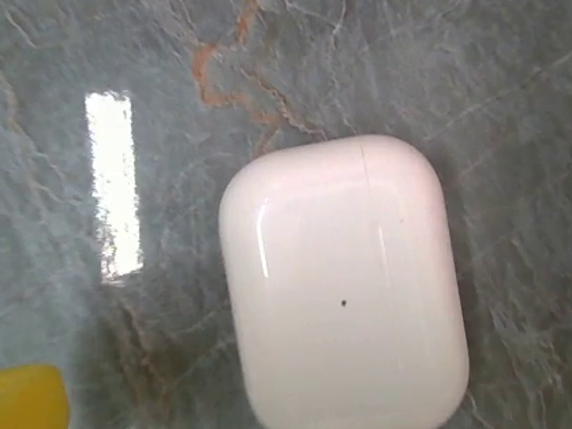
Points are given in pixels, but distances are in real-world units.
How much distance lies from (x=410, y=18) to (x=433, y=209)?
0.145 feet

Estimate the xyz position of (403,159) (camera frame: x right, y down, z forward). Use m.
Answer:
(0.022, -0.011, 0.100)

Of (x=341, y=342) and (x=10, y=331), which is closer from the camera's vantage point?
(x=341, y=342)

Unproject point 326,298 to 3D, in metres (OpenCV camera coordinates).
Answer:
(0.008, 0.016, 0.100)

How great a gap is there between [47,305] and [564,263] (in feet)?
0.376

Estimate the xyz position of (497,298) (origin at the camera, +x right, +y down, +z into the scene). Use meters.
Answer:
(0.047, 0.019, 0.115)

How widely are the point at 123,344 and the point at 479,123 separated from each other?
0.303ft

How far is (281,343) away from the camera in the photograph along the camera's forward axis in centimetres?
10.1

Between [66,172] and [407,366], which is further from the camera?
[66,172]

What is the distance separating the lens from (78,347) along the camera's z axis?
12.3 cm

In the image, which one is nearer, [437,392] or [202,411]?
[437,392]

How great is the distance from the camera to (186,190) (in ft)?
0.391

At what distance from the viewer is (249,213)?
0.101 metres

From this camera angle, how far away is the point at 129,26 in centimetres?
11.8

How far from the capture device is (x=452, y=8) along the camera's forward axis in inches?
4.43

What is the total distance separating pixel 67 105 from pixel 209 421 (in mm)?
76

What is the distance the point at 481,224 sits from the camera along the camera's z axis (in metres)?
0.115

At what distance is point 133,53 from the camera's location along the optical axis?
0.119 m

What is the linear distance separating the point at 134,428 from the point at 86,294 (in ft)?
0.103

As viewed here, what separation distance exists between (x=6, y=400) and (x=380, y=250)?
0.064 m

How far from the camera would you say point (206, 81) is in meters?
0.118
